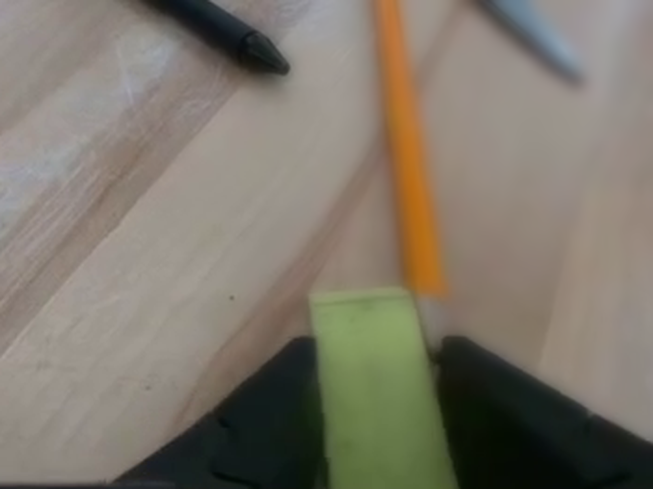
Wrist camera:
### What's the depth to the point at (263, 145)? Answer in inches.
4.9

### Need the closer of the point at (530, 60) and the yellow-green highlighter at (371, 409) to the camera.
yellow-green highlighter at (371, 409)

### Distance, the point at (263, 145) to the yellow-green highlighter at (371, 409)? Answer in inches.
2.5

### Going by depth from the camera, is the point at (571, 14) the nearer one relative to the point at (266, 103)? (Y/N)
N

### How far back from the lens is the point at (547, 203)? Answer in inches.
4.6

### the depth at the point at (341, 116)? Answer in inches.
5.2

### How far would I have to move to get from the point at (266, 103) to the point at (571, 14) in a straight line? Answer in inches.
3.3

